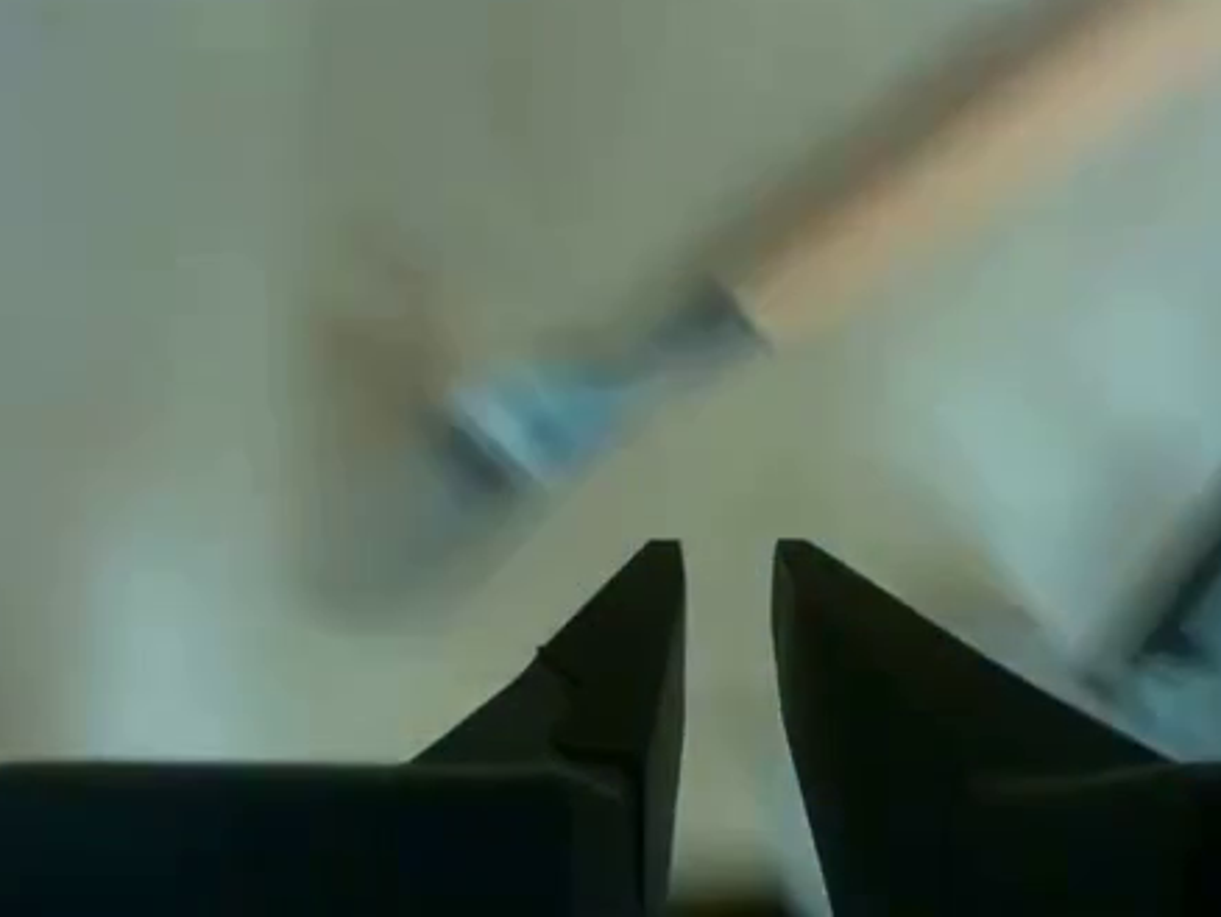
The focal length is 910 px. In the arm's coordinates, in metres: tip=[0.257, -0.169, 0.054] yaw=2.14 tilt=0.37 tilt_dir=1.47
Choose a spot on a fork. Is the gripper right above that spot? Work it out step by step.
Fork: pixel (901, 221)
Spot straight below the gripper: (582, 342)
Offset right in the picture ≈ 0.062 m
Offset up in the picture ≈ 0.016 m
Picture right, in the arm's axes = (cos(yaw), sin(yaw)) = (cos(2.14), sin(2.14)) = (-0.539, 0.842)
Picture up, in the arm's axes = (-sin(yaw), cos(yaw)) = (-0.842, -0.539)
Move = offset right × picture right + offset up × picture up = 0.062 × (-0.539, 0.842) + 0.016 × (-0.842, -0.539) = (-0.047, 0.044) m
Target = tip + move = (0.257, -0.169) + (-0.047, 0.044) = (0.210, -0.125) m
Distance to move = √((-0.047)² + 0.044²) = 0.064 m
Lined up (within 0.02 m)? 0.064 ≥ 0.02, so no
